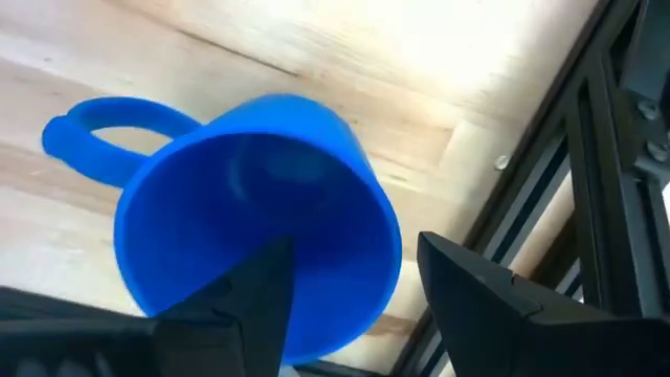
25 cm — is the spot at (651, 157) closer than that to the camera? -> Yes
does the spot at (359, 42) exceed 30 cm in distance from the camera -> No
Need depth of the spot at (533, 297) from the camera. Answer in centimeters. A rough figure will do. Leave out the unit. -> 7
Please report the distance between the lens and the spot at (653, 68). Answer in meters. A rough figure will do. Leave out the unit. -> 0.14
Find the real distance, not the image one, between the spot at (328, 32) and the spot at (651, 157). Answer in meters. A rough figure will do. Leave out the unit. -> 0.14
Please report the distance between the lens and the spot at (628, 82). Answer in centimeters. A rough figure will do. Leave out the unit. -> 13
